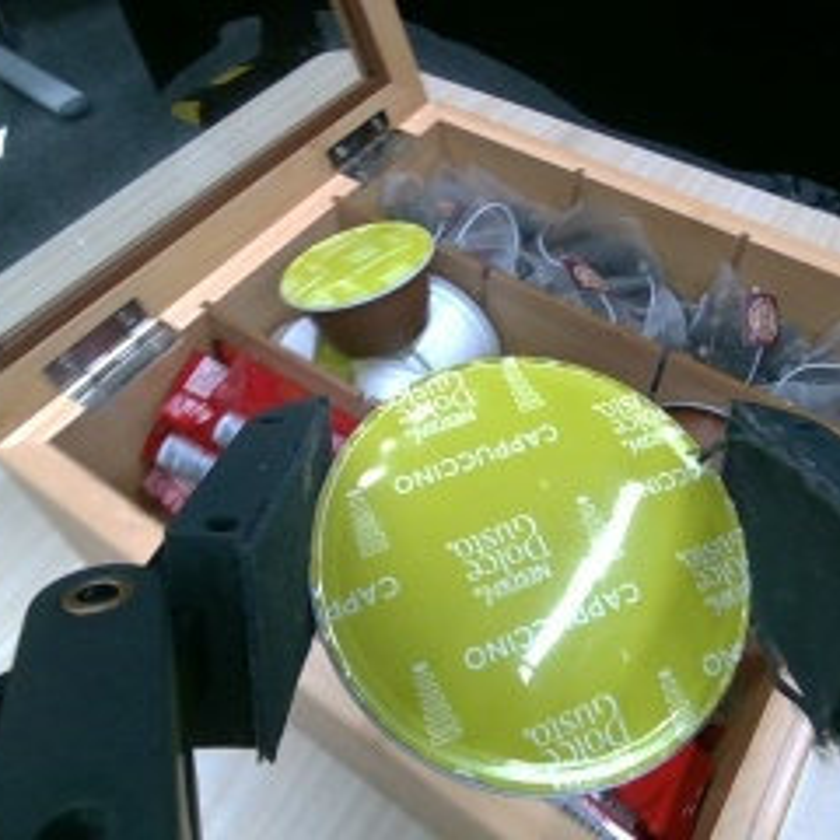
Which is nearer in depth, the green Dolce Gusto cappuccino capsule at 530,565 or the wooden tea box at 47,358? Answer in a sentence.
Looking at the green Dolce Gusto cappuccino capsule at 530,565 and the wooden tea box at 47,358, the camera sits closer to the green Dolce Gusto cappuccino capsule.
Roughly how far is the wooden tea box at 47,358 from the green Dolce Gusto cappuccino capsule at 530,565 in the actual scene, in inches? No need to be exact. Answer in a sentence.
A straight line from the wooden tea box at 47,358 to the green Dolce Gusto cappuccino capsule at 530,565 would be 8 in long.
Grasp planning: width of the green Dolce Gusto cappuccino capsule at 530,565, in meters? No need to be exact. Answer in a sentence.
Side to side, the width of the green Dolce Gusto cappuccino capsule at 530,565 is about 0.05 m.
